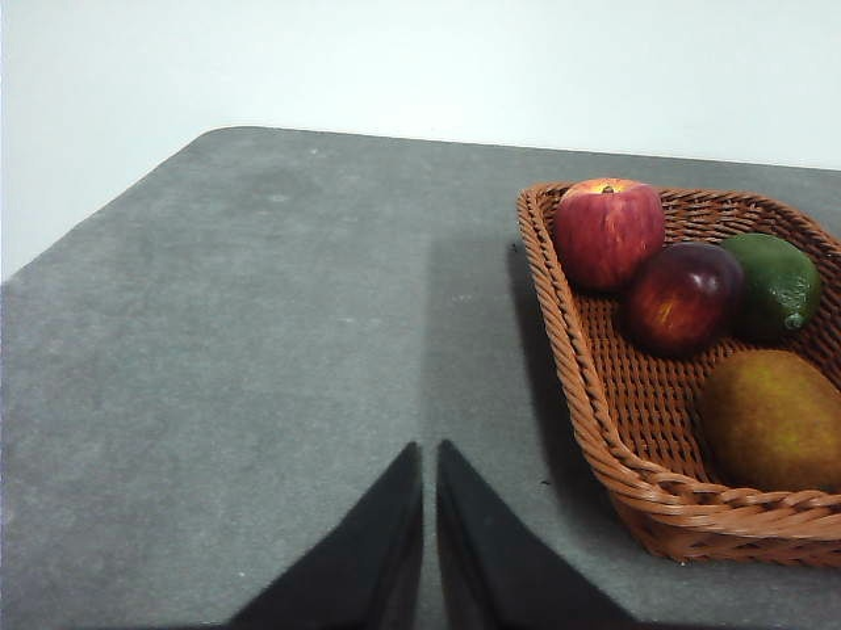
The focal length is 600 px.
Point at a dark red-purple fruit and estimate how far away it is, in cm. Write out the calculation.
Position in the image: (682, 297)
Opposite edges: (650, 353), (717, 246)
Apparent span = sqrt((717 - 650)**2 + (353 - 246)**2) = 126 px
Actual span ~ 6.8 cm
Distance from the camera = focal length * actual span / apparent span = 600 * 6.8 / 126 = 32.4 cm
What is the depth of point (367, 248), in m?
0.461
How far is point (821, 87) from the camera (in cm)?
66.6
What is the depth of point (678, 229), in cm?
43.5
